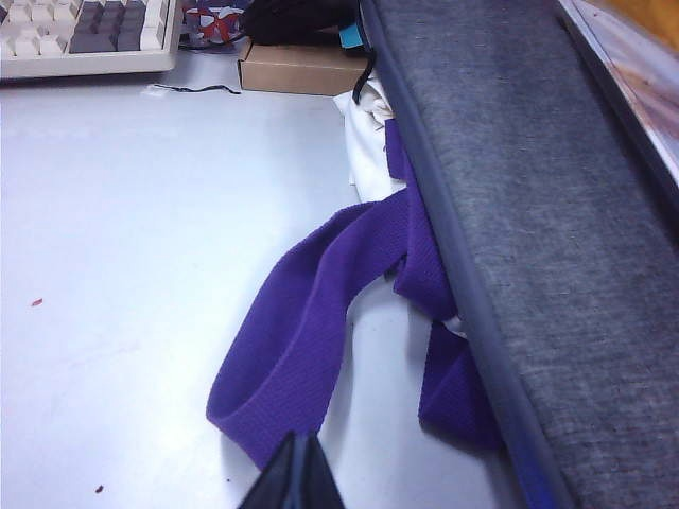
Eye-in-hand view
Which one's further back, the spot at (188, 135) or the spot at (193, 475)? Answer: The spot at (188, 135)
The spot at (615, 346) and the spot at (427, 337): which of them is farther from the lens? Answer: The spot at (427, 337)
Find out if the spot at (167, 387) is farther than 0.4 m from the camera
(yes/no) Answer: No
Work out whether the spot at (219, 138) or the spot at (465, 424) is the more distant one. Answer: The spot at (219, 138)
